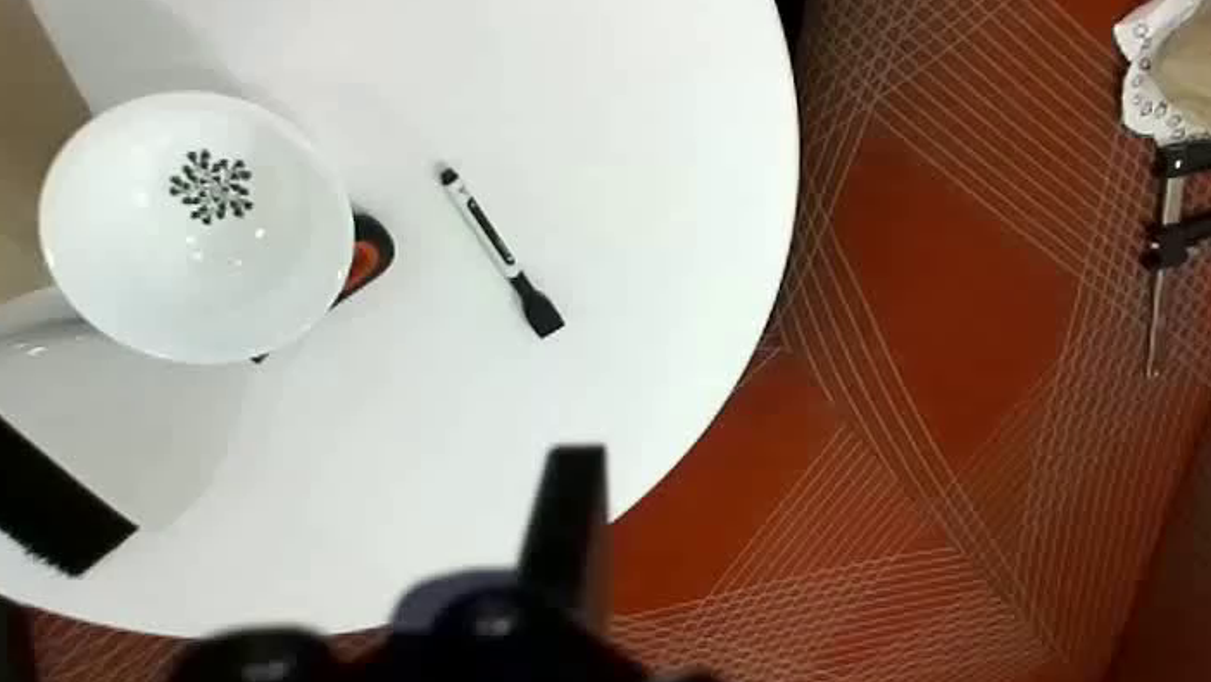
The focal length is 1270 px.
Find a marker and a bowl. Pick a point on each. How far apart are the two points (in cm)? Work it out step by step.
Marker: at (539, 308), depth ≈ 78.4 cm
Bowl: at (194, 209), depth ≈ 68.4 cm
Difference across the image ≈ 18.0 cm
Depth difference = 78.4 − 68.4 = 10.0 cm
Distance = √(difference across the image² + depth difference²) = √(18.0² + 10.0²) = 20.6 cm
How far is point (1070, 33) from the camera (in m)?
1.102
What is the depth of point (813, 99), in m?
1.111
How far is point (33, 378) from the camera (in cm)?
69.9
